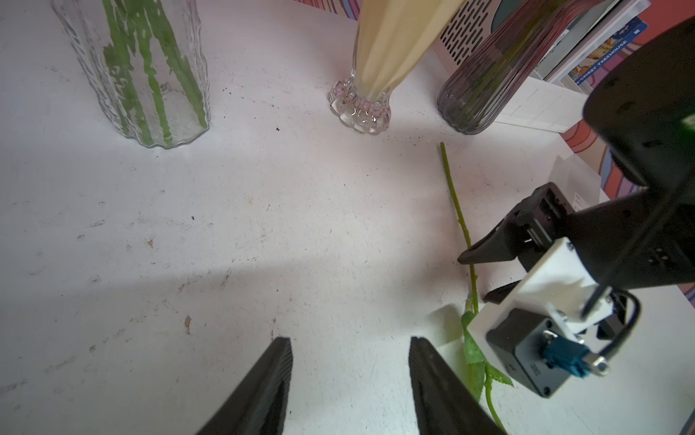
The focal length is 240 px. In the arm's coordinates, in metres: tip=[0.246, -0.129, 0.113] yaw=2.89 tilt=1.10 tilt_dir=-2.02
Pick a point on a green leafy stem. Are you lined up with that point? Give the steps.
Green leafy stem: at (481, 370)
Spot straight below the gripper: (297, 367)
Offset right in the image ~ 0.154 m
Offset up in the image ~ 0.000 m
Image right, in the arm's axes = (cos(yaw), sin(yaw)) = (cos(2.89), sin(2.89)) = (-0.969, 0.249)
Image up, in the arm's axes = (-sin(yaw), cos(yaw)) = (-0.249, -0.969)
Move = offset right * image right + offset up * image up = 0.154 * (-0.969, 0.249) + 0.000 * (-0.249, -0.969) = (-0.149, 0.038) m
Target = tip + move = (0.246, -0.129) + (-0.149, 0.038) = (0.097, -0.091) m
Length of the move = sqrt((-0.149)**2 + 0.038**2) = 0.154 m
Lined up (within 0.02 m)? 0.154 >= 0.02, so no
